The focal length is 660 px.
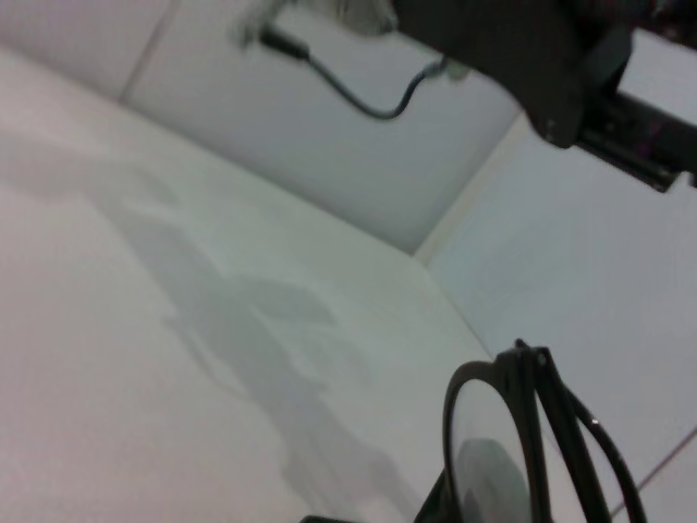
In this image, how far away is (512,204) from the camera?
0.685 meters

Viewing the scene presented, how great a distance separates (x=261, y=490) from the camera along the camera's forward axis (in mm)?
298

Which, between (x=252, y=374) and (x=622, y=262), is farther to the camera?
(x=622, y=262)

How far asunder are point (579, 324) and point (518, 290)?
0.273ft

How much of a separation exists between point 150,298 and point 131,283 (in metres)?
0.014

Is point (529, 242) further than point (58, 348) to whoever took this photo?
Yes

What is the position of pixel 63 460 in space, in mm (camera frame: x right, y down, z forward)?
(-109, 74, 249)

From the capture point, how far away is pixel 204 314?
1.298 ft

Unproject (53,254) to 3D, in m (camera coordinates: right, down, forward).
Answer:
(-0.161, -0.005, 0.355)

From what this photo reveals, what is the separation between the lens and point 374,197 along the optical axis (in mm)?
706

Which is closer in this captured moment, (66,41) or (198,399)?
(198,399)

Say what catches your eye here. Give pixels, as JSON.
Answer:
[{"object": "black glasses", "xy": [523, 447]}]

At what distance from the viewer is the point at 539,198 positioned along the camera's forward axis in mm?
656

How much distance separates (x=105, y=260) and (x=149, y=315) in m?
0.047

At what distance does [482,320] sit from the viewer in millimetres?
650

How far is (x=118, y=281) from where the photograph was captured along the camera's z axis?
14.59 inches

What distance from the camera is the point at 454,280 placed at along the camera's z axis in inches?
27.96

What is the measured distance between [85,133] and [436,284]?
0.397 metres
